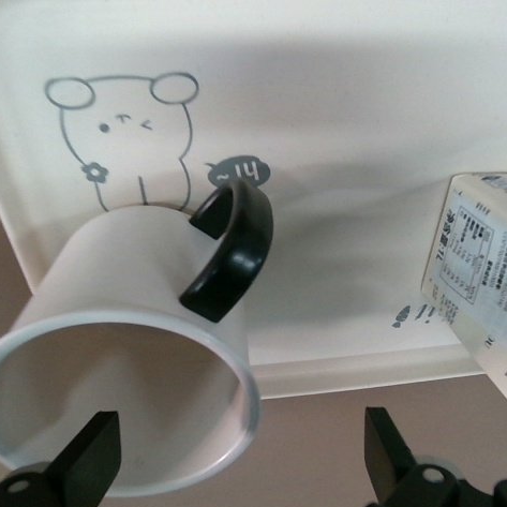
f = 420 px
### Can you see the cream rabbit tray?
yes

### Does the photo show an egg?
no

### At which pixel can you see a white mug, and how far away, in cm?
122,354, 20.6 cm

